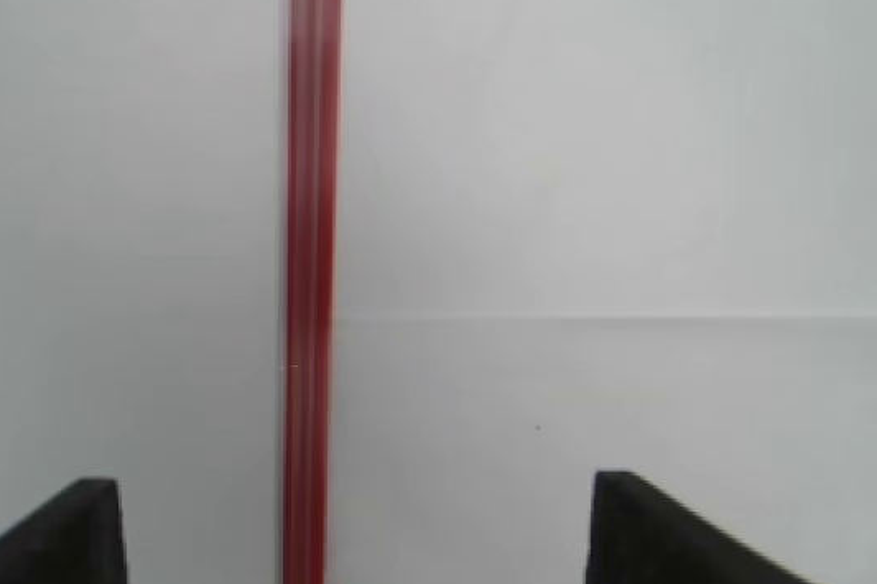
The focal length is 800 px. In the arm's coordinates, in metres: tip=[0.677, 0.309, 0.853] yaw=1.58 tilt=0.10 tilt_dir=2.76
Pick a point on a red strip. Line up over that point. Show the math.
Red strip: at (306, 385)
Where the gripper would land: (341, 379)
Gap right in the picture ~ -0.009 m
Gap up in the picture ~ -0.002 m
Picture right, in the arm's axes = (cos(yaw), sin(yaw)) = (cos(1.58), sin(1.58)) = (-0.009, 1.000)
Picture up, in the arm's axes = (-sin(yaw), cos(yaw)) = (-1.000, -0.009)
Move = gap right * picture right + gap up * picture up = -0.009 * (-0.009, 1.000) + (-0.002) * (-1.000, -0.009) = (0.002, -0.009) m
New position = tip + move = (0.677, 0.309) + (0.002, -0.009) = (0.679, 0.300) m
Length of the move = sqrt(0.002**2 + (-0.009)**2) = 0.009 m
Lined up before moving (within 0.02 m)? 0.009 < 0.02, so yes
